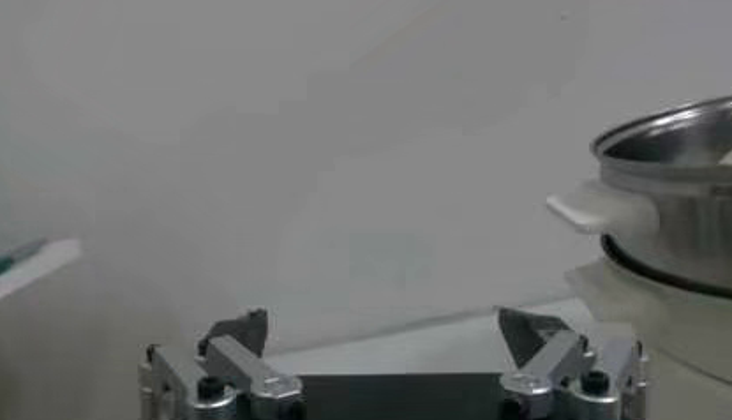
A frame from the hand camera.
**distance from camera to the spot at pixel (74, 184)?
[A] 1.407 metres
[B] 0.695 metres
[C] 2.848 metres**
[B]

**I want to know how far the spot at pixel (662, 203) is from the camera.
[A] 0.218 metres
[B] 0.338 metres
[C] 0.091 metres
[D] 0.140 metres**
[B]

**Quick one: depth of the spot at pixel (57, 66)?
[A] 1.189 metres
[B] 0.665 metres**
[B]

**The spot at pixel (679, 94) is less than 1 metre from camera, true?
[A] Yes
[B] No**
[A]

